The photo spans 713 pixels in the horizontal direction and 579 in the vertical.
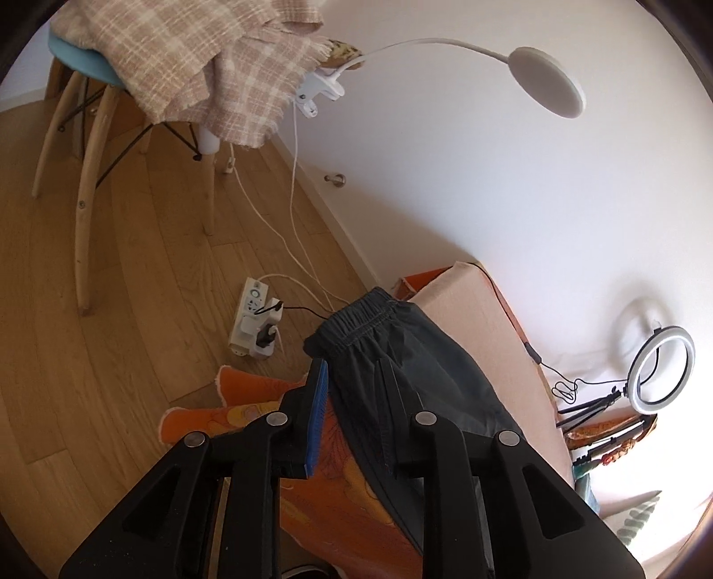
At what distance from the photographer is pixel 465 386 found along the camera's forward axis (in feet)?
0.789

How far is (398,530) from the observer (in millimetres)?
136

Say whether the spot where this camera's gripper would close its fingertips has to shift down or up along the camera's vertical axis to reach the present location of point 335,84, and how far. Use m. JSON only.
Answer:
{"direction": "up", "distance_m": 0.335}

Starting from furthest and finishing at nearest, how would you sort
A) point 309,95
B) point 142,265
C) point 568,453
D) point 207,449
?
point 568,453 > point 142,265 > point 309,95 > point 207,449

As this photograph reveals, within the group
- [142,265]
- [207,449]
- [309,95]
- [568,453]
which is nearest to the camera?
[207,449]

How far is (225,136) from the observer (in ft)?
0.642

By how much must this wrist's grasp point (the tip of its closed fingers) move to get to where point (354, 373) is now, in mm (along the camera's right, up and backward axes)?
(0, -11, -37)

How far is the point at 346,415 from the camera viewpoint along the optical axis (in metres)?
0.164

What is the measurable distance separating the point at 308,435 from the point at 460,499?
0.045m

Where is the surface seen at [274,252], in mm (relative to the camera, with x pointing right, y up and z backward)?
(-198, 116, -668)

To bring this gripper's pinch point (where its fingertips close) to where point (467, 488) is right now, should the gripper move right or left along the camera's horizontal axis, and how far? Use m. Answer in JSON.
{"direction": "right", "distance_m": 0.027}

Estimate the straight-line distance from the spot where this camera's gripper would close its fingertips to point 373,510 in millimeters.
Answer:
105

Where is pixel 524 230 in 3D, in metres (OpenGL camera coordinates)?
(0.411, 0.165, -0.564)

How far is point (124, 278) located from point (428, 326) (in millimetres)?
516

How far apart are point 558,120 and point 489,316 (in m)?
0.507

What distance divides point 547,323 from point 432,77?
71.4 cm

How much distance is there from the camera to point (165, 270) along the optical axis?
1.485ft

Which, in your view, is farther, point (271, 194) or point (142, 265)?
point (271, 194)

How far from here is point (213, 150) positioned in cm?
37.9

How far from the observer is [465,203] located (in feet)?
2.076

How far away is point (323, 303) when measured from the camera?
27.47 inches

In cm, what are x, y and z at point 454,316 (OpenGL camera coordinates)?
(14.8, -2.6, -39.0)

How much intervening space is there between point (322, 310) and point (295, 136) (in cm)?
64.8

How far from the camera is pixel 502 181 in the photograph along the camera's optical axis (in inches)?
21.96

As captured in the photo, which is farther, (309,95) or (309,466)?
(309,95)

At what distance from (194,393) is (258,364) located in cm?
14.3

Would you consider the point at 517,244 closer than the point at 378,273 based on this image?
Yes
